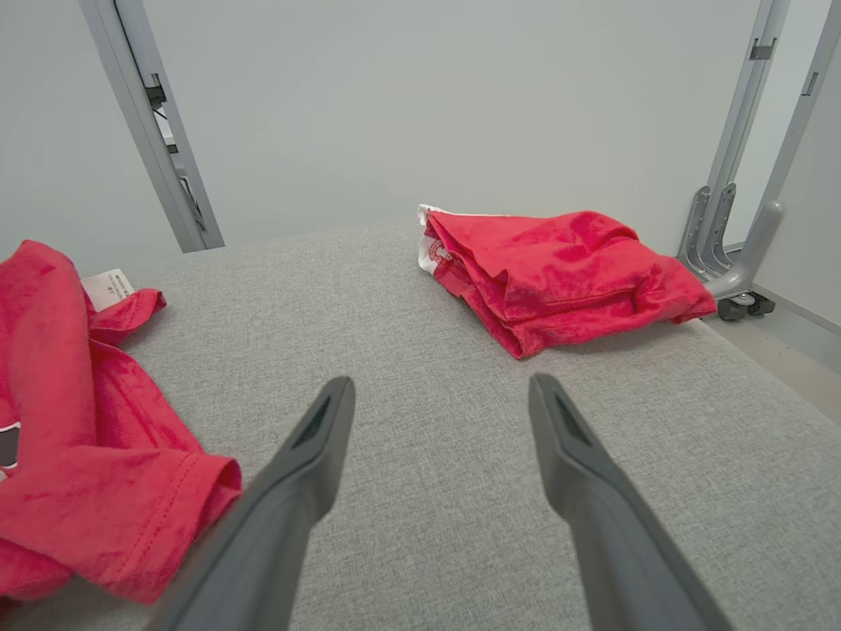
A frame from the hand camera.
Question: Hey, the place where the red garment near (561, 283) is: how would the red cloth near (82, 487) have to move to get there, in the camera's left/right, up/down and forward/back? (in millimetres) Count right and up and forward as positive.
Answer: [214, 86, 114]

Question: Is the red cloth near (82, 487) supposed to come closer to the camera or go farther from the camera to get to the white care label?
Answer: farther

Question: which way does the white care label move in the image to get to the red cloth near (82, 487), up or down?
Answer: down

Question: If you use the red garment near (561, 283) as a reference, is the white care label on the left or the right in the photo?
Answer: left

